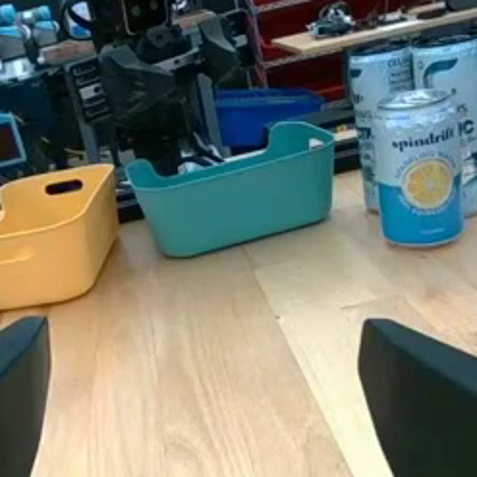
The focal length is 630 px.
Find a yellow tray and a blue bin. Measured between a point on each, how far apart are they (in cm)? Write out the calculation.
Yellow tray: at (33, 265), depth ~ 56.4 cm
Blue bin: at (217, 207), depth ~ 59.8 cm
Gap in the image plane ~ 17.7 cm
Depth gap = 59.8 - 56.4 = 3.4 cm
Distance = sqrt(gap in the image plane**2 + depth gap**2) = sqrt(17.7**2 + 3.4**2) = 18.0 cm
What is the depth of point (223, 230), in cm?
61.1
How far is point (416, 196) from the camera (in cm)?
50.3
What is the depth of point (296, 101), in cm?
292.3
